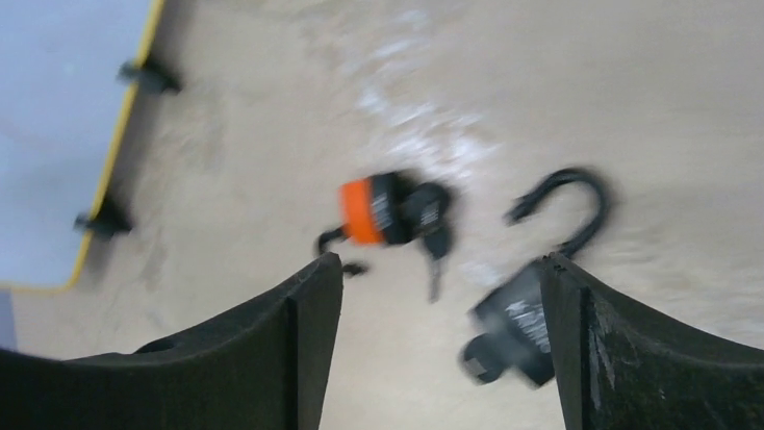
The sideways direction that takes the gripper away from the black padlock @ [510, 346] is left.
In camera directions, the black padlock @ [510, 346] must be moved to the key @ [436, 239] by 4.1 centimeters left, 5.5 centimeters up and 3.4 centimeters forward.
